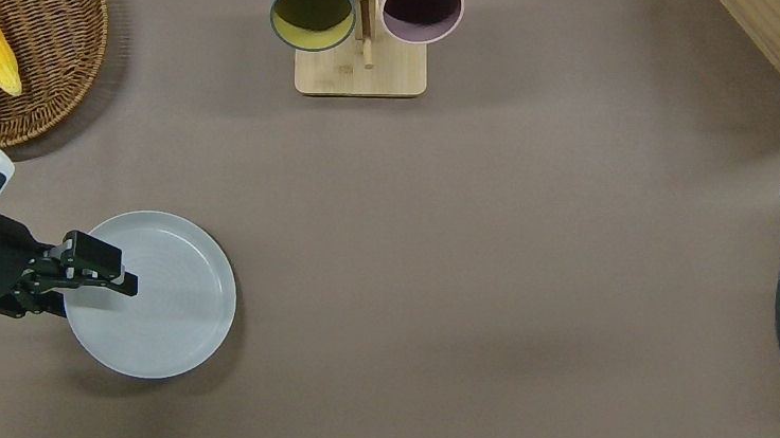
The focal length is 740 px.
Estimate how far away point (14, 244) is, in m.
0.637
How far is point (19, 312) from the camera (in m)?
0.730
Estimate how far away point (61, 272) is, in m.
0.680
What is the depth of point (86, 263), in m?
0.668
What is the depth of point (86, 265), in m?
0.668
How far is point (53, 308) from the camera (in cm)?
74.5
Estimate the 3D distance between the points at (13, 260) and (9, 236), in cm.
2.1
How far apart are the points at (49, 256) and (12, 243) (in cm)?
3.8
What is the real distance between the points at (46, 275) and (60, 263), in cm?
2.0
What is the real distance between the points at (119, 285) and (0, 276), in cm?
11.8
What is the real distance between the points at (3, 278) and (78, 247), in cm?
6.5
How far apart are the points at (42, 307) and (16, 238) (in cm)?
12.7
